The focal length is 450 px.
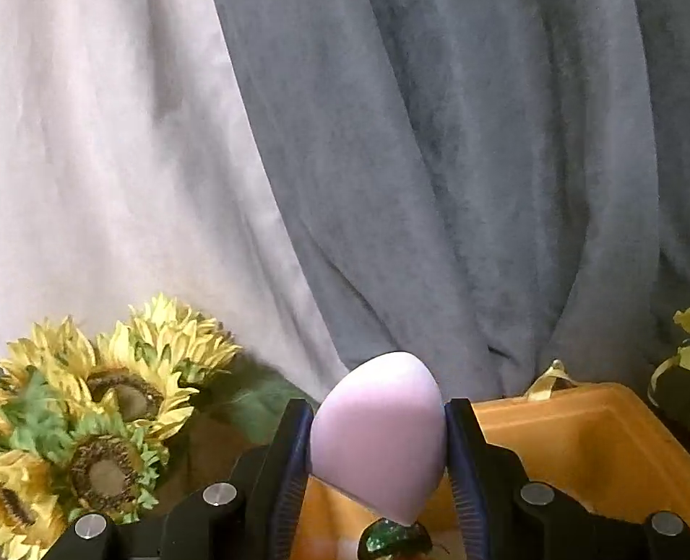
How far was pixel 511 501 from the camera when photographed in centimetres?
7.1

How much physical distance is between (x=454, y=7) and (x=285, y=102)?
0.490 feet

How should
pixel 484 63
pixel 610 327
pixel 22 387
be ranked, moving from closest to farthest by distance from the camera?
1. pixel 22 387
2. pixel 484 63
3. pixel 610 327

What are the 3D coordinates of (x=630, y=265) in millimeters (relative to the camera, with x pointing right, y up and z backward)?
(220, 14, -292)

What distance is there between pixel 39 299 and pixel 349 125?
33.5 cm

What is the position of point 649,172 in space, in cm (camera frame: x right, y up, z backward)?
(22.8, 8.5, -27.0)

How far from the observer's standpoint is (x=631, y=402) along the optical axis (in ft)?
0.969

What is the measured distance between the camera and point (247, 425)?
12.97 inches

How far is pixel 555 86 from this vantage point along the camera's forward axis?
0.311 meters

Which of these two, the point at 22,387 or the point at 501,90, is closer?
the point at 22,387

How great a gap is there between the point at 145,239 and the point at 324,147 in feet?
0.580

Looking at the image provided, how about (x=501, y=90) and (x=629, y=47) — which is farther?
(x=501, y=90)

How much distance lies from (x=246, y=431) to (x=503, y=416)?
207 millimetres

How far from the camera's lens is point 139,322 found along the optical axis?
0.988ft

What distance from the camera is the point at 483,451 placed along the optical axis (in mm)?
89

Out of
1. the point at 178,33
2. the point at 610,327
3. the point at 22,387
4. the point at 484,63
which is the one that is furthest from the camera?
the point at 178,33

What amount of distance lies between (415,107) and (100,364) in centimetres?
30.1

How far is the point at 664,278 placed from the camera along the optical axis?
375 millimetres

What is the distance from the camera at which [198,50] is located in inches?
14.28

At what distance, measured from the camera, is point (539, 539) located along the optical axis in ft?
0.199

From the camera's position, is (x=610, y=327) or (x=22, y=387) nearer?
(x=22, y=387)

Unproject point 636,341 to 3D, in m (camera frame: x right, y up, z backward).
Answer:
(0.253, -0.052, -0.323)

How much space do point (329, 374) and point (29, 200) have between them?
35.0 centimetres
